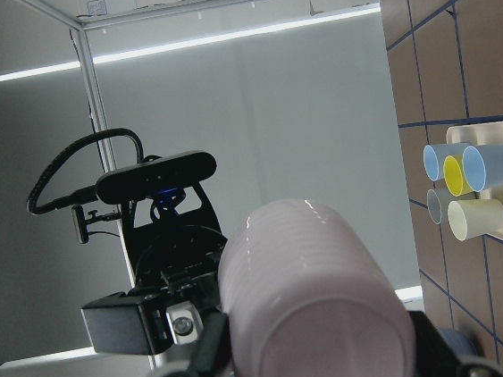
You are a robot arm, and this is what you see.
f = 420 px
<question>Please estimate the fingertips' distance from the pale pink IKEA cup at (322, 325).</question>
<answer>3.9 centimeters away.</answer>
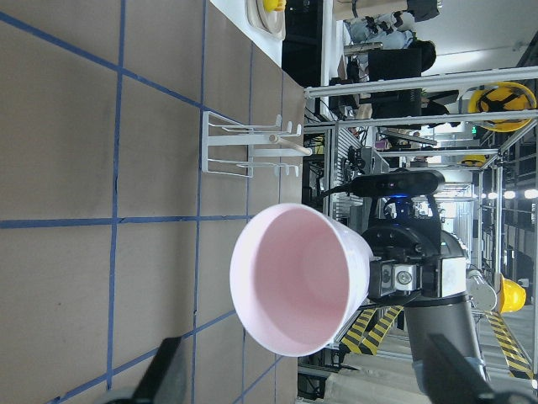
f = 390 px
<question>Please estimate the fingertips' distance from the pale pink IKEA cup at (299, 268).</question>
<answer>19.5 centimeters away.</answer>
